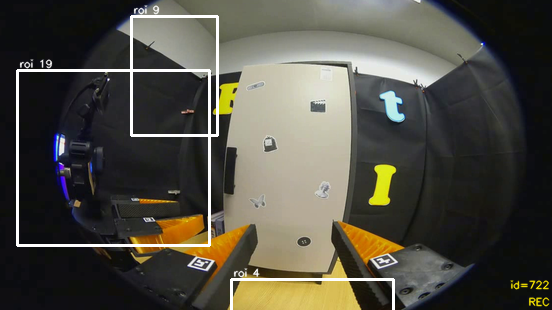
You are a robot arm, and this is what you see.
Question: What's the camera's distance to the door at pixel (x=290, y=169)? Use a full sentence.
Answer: The picture puts the door at pixel (x=290, y=169) at a depth of 40.0 cm.

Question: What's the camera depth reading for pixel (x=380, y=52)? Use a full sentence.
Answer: The z-distance from the camera to pixel (x=380, y=52) is 88.9 cm.

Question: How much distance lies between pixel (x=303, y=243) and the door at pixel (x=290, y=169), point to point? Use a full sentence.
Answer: Going straight from pixel (x=303, y=243) to the door at pixel (x=290, y=169) covers 24.3 cm.

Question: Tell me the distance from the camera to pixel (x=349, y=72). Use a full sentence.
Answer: Looking through the camera, pixel (x=349, y=72) is about 37.0 cm away.

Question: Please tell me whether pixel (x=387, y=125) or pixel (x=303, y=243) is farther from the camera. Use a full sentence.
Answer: From the camera's viewpoint, the farther of pixel (x=387, y=125) and pixel (x=303, y=243) is pixel (x=387, y=125).

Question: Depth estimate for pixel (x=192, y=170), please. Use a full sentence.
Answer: Along the camera's viewing axis, pixel (x=192, y=170) is 109.3 cm out.

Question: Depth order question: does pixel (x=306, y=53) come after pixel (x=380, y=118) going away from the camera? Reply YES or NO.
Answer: YES

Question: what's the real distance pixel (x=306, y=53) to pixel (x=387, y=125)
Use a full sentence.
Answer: In the real scene, pixel (x=306, y=53) and pixel (x=387, y=125) are separated by 95.5 cm, point to point.

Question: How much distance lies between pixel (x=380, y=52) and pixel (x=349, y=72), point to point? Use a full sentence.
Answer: The distance from pixel (x=380, y=52) to pixel (x=349, y=72) is 116.4 cm.

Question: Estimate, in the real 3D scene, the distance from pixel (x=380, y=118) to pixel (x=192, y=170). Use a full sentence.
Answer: The real-world distance between pixel (x=380, y=118) and pixel (x=192, y=170) is approximately 138.8 cm.

